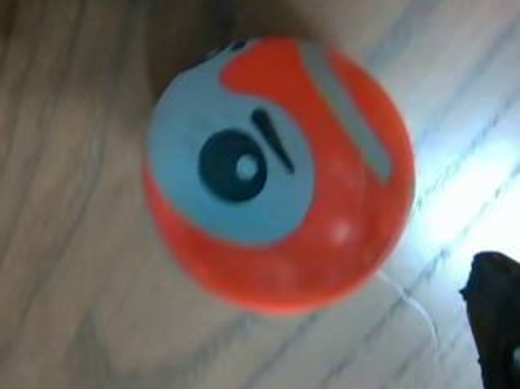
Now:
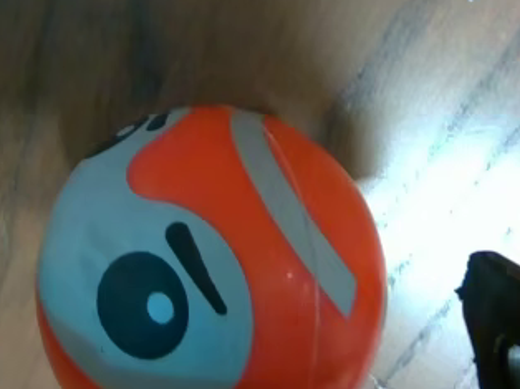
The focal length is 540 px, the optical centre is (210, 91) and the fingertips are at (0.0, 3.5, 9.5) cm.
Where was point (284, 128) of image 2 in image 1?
[340, 56]
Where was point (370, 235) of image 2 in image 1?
[404, 136]
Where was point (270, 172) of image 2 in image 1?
[329, 80]
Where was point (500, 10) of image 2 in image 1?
out of view
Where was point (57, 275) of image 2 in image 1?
[162, 153]
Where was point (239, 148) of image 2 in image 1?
[305, 65]
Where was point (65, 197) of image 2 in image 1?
[168, 97]
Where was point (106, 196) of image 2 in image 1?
[203, 92]
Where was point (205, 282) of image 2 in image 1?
[279, 150]
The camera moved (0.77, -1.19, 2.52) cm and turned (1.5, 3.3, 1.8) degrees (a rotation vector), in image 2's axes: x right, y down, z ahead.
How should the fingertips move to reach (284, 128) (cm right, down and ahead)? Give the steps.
Same point in image 1: (340, 56)
Lens distortion: small
Corrected for the turn = (340, 56) rotated by (-1.5, -3.3, -1.8) degrees = (306, 67)
Shift in y = 67 - 128 = -61 px
Pixels from centre = 67 - 91 = -24 px
Depth = (focal length * move down - pixels from centre * move ahead) / shift = (540 * (-1.19) - (-24) * 2.52) / (-61) = (-642.6 - (-60.48)) / (-61) = -582.12 / (-61) = 9.5 cm
Right of the camera = (x - centre x) * depth / focal length = (284 - 210) * 9.5 / 540 = 1.3 cm
Down from the camera = (y - centre y) * depth / focal length = (128 - 91) * 9.5 / 540 = 0.7 cm
From the fingertips = (right, down, depth) - fingertips = (1.3, 0.7, 9.5) - (0.0, 3.5, 9.5) = (1.3, -2.8, 0.0) cm
Would closing now pinch that exact spot? no
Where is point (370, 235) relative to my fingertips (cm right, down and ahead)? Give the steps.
Same point in image 1: (404, 136)
Lens distortion: small
Corrected for the turn = (404, 136) rotated by (-1.5, -3.3, -1.8) degrees = (371, 144)
Shift in y = 144 - 235 = -91 px
Pixels from centre = 144 - 91 = 53 px
Depth = (focal length * move down - pixels from centre * move ahead) / shift = (540 * (-1.19) - 53 * 2.52) / (-91) = (-642.6 - 133.56) / (-91) = -776.16 / (-91) = 8.5 cm
Right of the camera = (x - centre x) * depth / focal length = (370 - 210) * 8.5 / 540 = 2.5 cm
Down from the camera = (y - centre y) * depth / focal length = (235 - 91) * 8.5 / 540 = 2.3 cm
From the fingertips = (right, down, depth) - fingertips = (2.5, 2.3, 8.5) - (0.0, 3.5, 9.5) = (2.5, -1.2, -1.0) cm
Would closing now pinch that exact spot? maybe
